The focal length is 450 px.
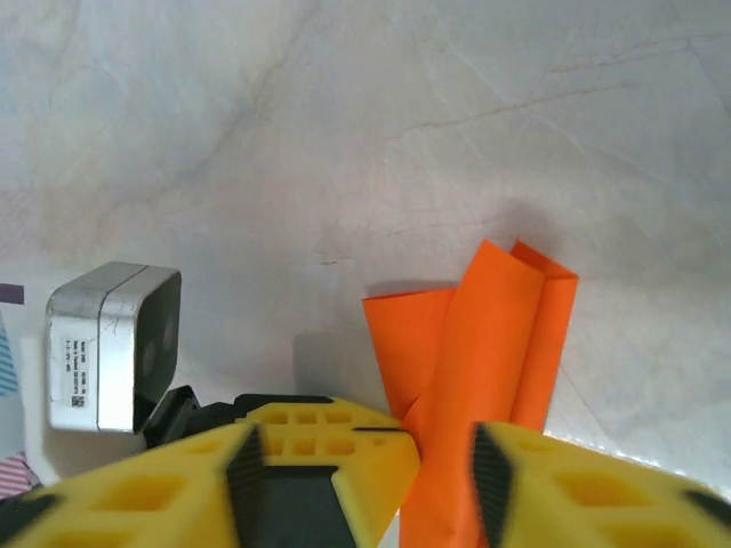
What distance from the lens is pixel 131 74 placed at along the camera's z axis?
9.37 inches

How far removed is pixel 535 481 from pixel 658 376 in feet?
0.24

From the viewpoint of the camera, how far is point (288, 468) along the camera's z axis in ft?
0.46

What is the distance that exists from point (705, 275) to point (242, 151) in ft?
0.56

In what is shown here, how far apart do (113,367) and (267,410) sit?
0.208ft

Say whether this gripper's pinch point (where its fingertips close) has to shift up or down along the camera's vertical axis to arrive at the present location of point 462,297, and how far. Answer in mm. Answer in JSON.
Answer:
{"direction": "up", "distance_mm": 29}

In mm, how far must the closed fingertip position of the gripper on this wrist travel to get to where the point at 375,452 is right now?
64

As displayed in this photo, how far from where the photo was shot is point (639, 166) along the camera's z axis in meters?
0.11

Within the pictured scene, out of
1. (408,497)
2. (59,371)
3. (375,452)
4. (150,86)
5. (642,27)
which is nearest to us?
(642,27)

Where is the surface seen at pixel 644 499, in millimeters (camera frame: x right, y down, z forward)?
(39, 31, 61)

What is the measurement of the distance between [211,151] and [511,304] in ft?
0.51

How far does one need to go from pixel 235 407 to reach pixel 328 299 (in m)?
0.06

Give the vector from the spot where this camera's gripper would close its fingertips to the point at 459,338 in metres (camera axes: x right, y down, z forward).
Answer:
(0.029, -0.016, 0.045)

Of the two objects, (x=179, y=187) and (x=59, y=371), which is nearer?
(x=59, y=371)

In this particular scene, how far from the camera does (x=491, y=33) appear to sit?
0.403ft

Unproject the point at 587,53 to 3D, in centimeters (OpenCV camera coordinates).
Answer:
(5.6, -5.5, 11.0)

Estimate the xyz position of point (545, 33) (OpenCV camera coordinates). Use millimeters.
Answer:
(48, -63, 115)

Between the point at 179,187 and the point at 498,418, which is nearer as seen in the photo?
the point at 498,418

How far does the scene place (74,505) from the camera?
6.1 cm

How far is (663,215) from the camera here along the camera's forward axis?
0.355ft

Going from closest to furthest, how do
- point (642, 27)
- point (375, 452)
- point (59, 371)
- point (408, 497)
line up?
point (642, 27), point (59, 371), point (375, 452), point (408, 497)

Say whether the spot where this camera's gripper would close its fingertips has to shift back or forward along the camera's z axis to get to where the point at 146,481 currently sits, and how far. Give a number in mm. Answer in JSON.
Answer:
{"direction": "back", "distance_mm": 23}

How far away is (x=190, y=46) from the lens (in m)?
0.20

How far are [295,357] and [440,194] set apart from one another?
10.5 centimetres

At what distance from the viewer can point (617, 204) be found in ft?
0.37

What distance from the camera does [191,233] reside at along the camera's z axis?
23.6 centimetres
